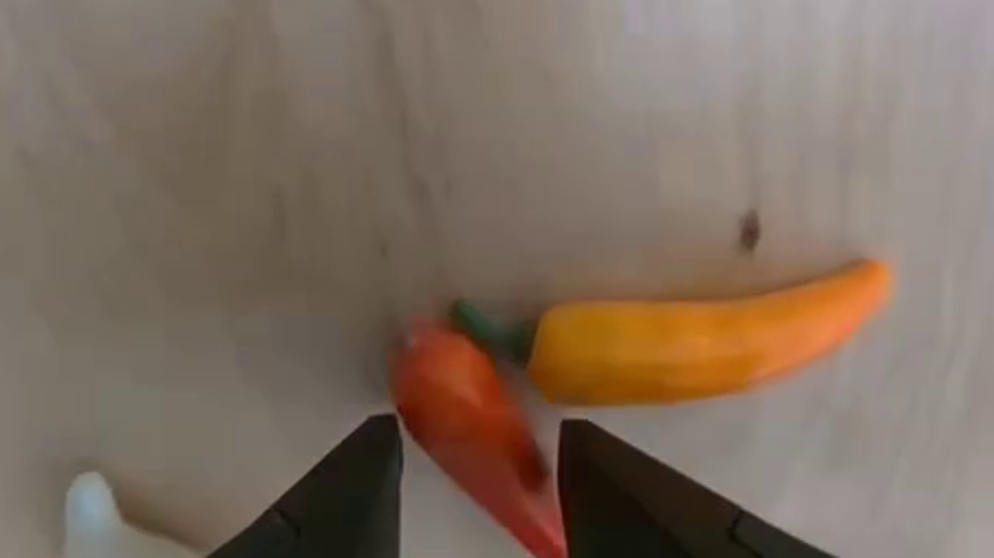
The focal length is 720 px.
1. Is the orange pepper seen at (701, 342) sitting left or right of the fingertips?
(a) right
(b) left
(a) right
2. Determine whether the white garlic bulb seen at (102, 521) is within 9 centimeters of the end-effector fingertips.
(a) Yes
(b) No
(a) Yes
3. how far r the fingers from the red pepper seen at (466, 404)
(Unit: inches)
0.4 inches.
